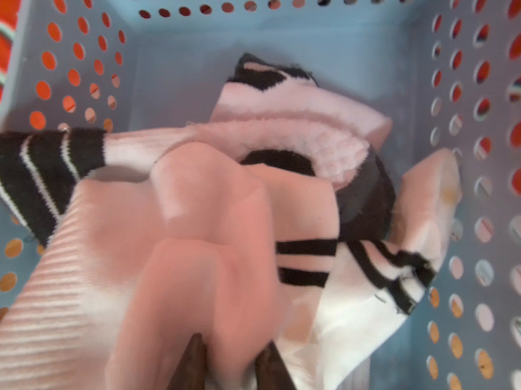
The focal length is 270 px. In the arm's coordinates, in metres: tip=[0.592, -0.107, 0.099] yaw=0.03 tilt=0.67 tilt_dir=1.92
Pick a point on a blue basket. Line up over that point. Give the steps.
Blue basket: at (380, 26)
Spot straight below the gripper: (232, 347)
Error right in the picture ≈ 0.076 m
Error up in the picture ≈ 0.156 m
Picture right, in the arm's axes = (cos(yaw), sin(yaw)) = (cos(0.03), sin(0.03)) = (1.000, 0.030)
Picture up, in the arm's axes = (-sin(yaw), cos(yaw)) = (-0.030, 1.000)
Move = error right * picture right + error up * picture up = 0.076 * (1.000, 0.030) + 0.156 * (-0.030, 1.000) = (0.071, 0.158) m
New position = tip + move = (0.592, -0.107) + (0.071, 0.158) = (0.663, 0.051) m
Length of the move = sqrt(0.071^2 + 0.158^2) = 0.173 m
Lined up already (within 0.02 m)? 0.173 >= 0.02, so no
